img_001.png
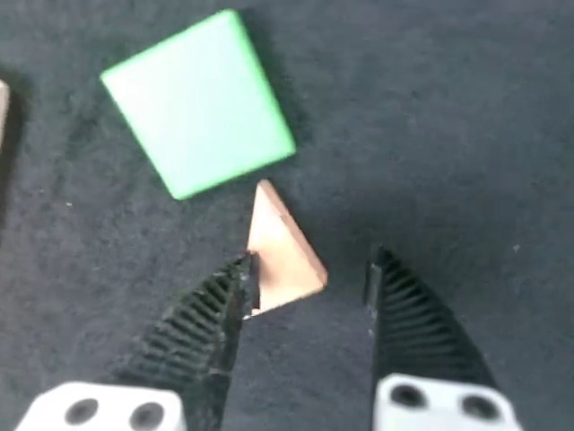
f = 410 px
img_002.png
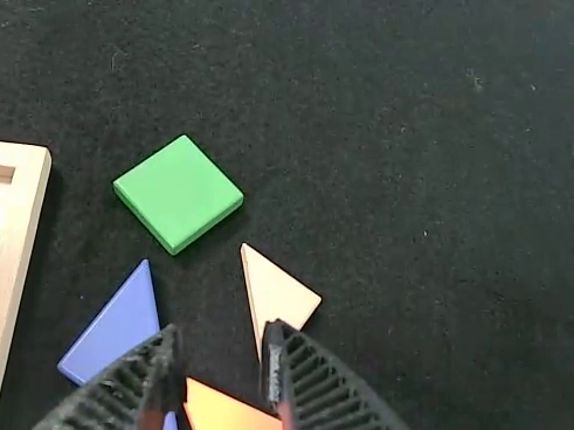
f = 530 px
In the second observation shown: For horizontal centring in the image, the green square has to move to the right.
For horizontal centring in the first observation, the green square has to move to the right.
